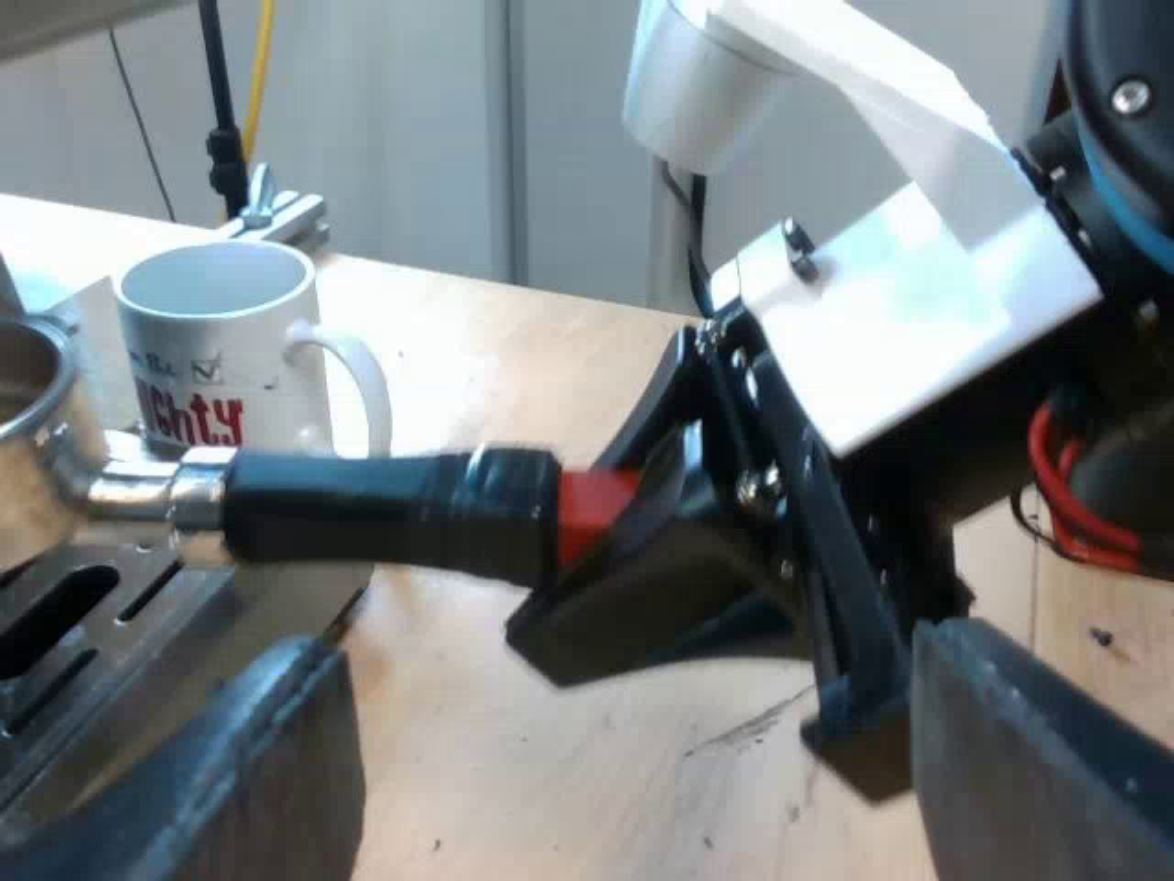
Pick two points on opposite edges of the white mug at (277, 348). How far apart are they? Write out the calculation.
Actual size ≈ 9.7 cm
Endpoints: (127, 348), (365, 348)
Size in the image = 365 - 127 = 238 px
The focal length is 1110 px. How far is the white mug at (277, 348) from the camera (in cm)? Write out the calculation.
Depth = focal length * actual size / size in the image = 1110 * 9.7 / 238 = 45.2 cm
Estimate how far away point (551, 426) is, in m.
0.561
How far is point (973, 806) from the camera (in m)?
0.102
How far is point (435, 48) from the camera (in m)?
1.179
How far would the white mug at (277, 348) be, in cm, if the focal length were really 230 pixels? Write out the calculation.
Depth = focal length * actual size / size in the image = 230 * 9.7 / 238 = 9.4 cm
